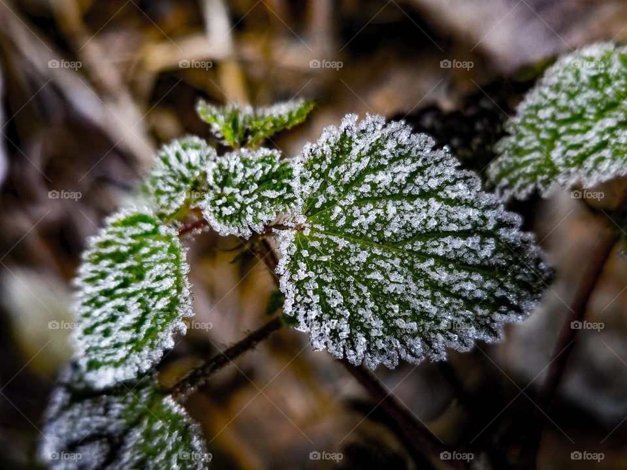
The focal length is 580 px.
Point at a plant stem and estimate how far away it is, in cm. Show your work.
Position in the image: (577, 316)
Opposite edges: (543, 408), (609, 232)
Apparent size = √((609 - 543)² + (408 - 232)²) = 188 px
Actual size ≈ 2.6 cm
Depth = focal length · actual size / apparent size = 580 · 2.6 / 188 = 8.0 cm
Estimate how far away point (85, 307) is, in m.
0.070
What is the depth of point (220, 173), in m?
0.067
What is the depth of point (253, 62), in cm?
11.1
